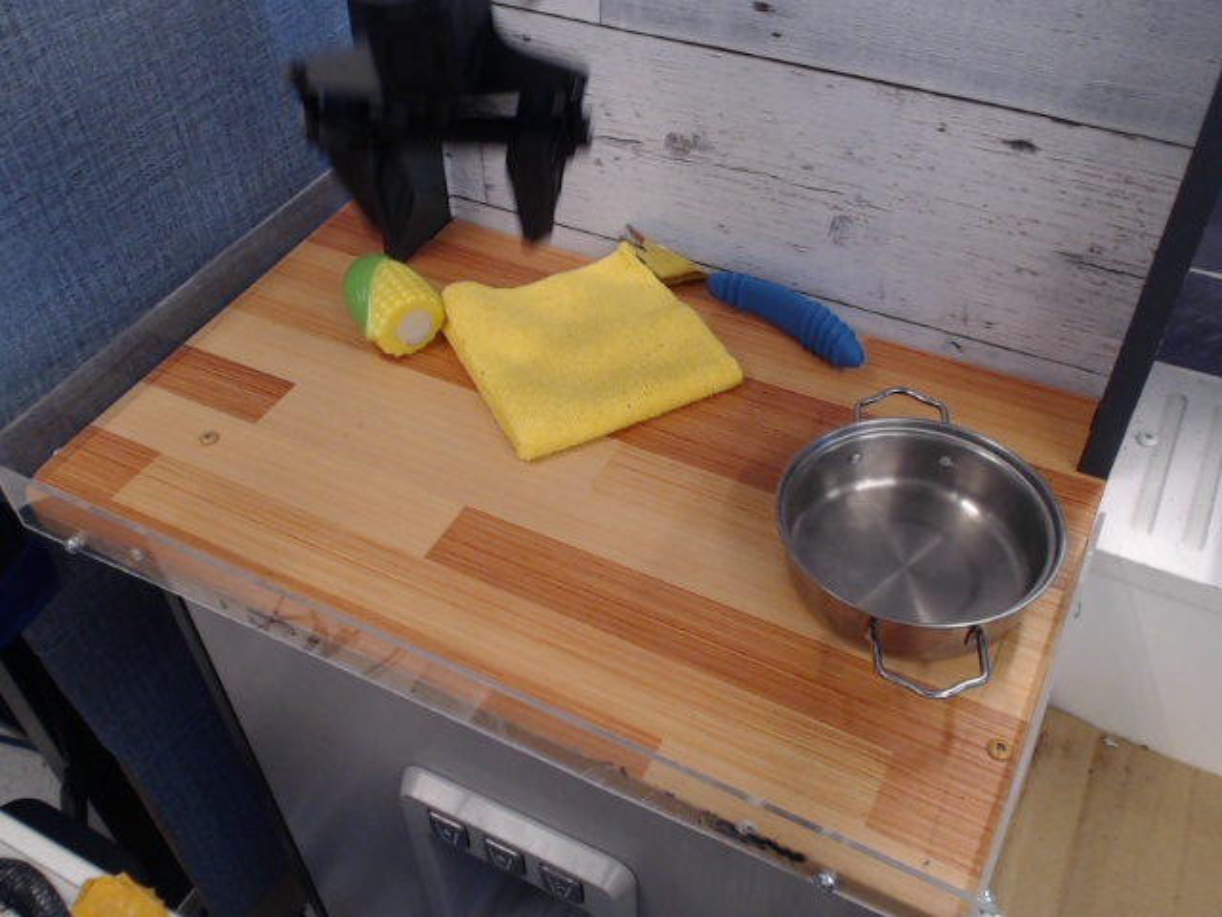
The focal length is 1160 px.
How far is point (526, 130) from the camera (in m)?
0.389
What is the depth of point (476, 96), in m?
0.379
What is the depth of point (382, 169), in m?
0.420
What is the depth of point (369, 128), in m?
0.401
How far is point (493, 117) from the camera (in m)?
0.400
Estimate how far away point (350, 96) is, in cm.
38.4
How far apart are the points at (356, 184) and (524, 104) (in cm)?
7.3
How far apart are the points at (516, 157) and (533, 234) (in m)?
0.039
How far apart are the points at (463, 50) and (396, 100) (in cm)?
3.0
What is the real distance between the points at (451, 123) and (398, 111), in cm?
2.1
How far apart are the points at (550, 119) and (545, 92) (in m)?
0.011
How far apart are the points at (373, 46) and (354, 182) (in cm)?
6.0
